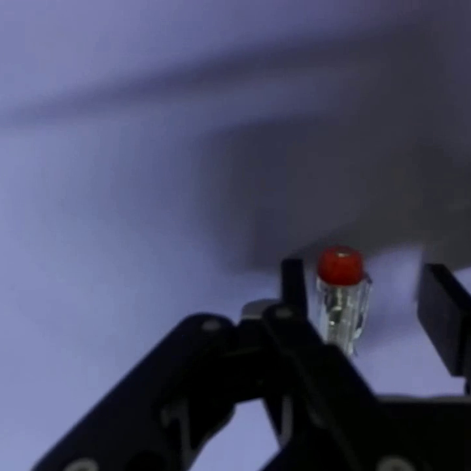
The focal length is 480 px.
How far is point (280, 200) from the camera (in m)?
0.162
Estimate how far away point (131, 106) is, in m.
0.145
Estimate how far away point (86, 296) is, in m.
0.168
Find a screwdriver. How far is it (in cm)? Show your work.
Position in the image: (341, 301)
Endpoints: (321, 301), (368, 303)
Apparent size = sqrt((368 - 321)**2 + (303 - 301)**2) = 47 px
True size ~ 1.8 cm
Depth = focal length * true size / apparent size = 480 * 1.8 / 47 = 18.4 cm
